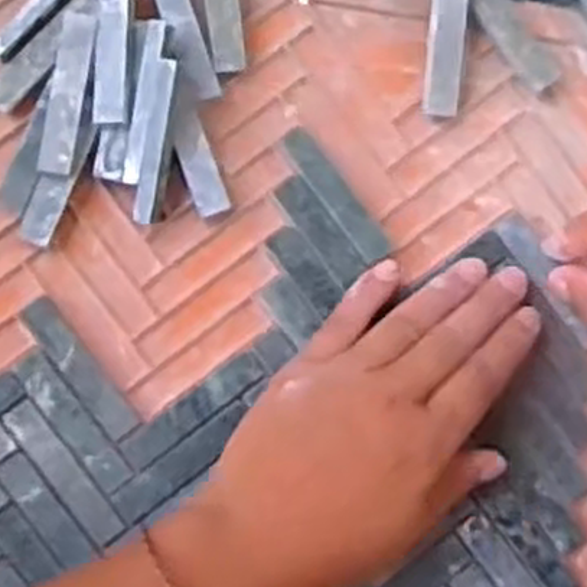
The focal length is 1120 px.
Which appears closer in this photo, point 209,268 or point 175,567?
point 175,567

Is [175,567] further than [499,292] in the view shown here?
No

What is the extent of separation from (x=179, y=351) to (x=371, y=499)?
0.330 feet

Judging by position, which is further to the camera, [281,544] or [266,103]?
[266,103]

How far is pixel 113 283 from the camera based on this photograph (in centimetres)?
43.9

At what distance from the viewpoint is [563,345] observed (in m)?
0.45

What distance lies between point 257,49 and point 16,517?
0.682 feet

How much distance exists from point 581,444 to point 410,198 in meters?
0.12

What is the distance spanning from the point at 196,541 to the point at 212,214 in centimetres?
13.3

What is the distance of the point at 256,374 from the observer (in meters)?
0.44

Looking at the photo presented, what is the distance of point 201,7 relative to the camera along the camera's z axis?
1.464ft

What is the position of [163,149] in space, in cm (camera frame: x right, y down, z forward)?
(-5.0, -5.6, 43.3)

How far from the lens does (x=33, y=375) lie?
0.43 meters

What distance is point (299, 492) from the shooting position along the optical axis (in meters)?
0.38

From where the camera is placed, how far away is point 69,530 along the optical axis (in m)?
0.42

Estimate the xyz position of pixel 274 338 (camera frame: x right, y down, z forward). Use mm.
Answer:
(-8, 18, 443)

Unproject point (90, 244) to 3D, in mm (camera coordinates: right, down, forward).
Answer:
(-81, -19, 440)

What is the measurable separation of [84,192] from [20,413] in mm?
90

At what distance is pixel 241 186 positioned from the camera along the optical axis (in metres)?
0.45

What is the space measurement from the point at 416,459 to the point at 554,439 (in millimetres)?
79

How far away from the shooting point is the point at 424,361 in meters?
0.42
